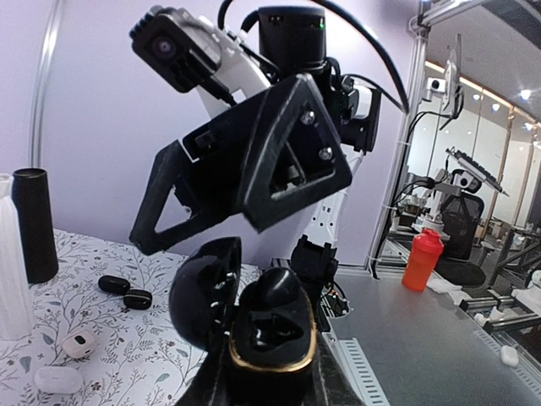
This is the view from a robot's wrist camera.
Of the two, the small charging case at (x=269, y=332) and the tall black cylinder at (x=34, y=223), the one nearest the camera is the small charging case.
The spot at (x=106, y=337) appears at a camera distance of 14.5in.
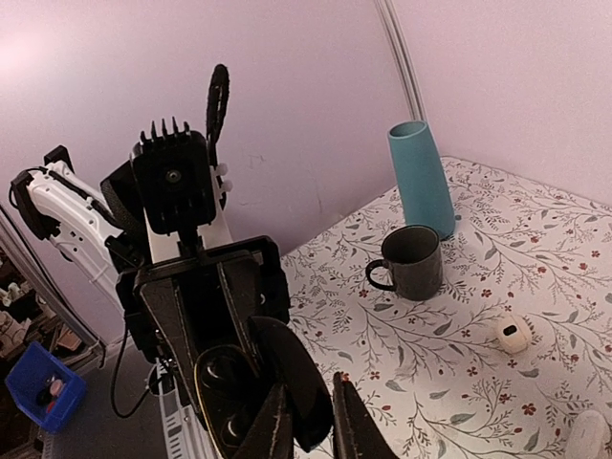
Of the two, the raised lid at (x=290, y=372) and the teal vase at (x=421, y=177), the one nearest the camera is the raised lid.
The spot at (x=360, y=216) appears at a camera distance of 29.3in.
